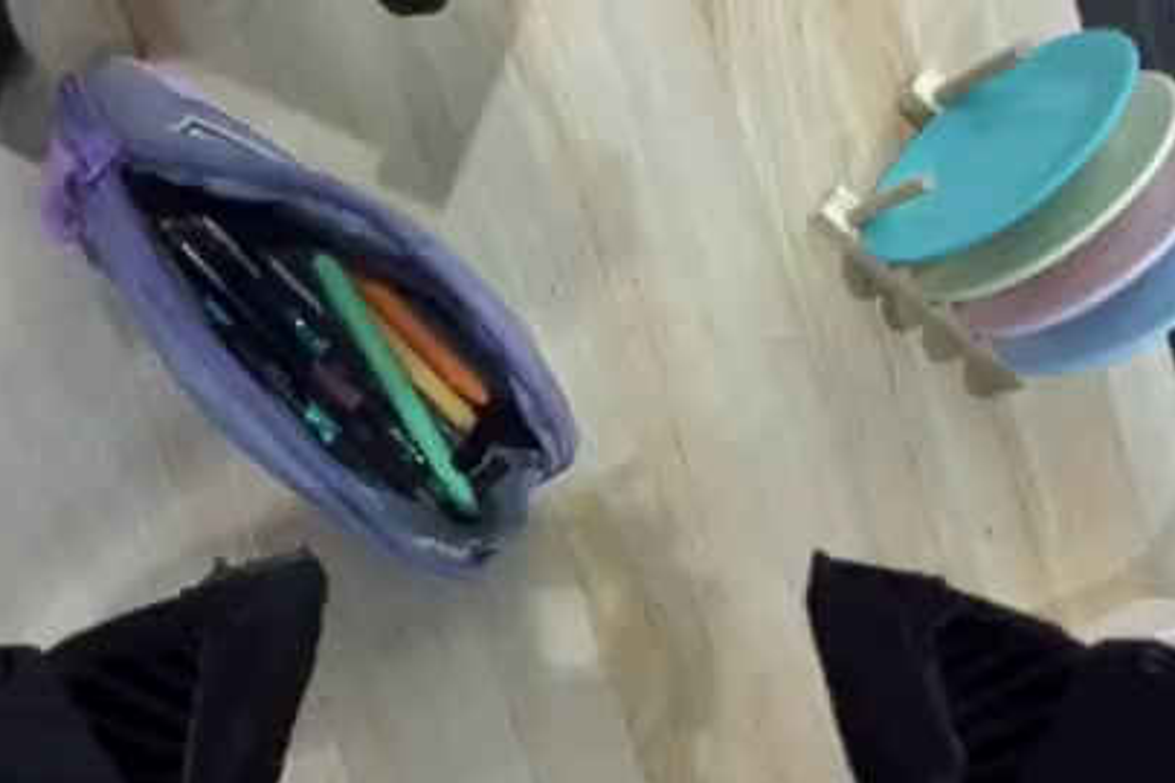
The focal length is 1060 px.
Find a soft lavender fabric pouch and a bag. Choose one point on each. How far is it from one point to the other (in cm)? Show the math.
Soft lavender fabric pouch: pixel (134, 126), depth ≈ 33.3 cm
Bag: pixel (166, 175), depth ≈ 33.6 cm
Gap across the image ≈ 1.7 cm
Depth gap = 33.6 − 33.3 = 0.3 cm
Distance = √(gap across the image² + depth gap²) = √(1.7² + 0.3²) = 1.7 cm
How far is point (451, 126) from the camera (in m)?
0.434
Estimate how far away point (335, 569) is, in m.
0.430
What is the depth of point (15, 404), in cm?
40.3
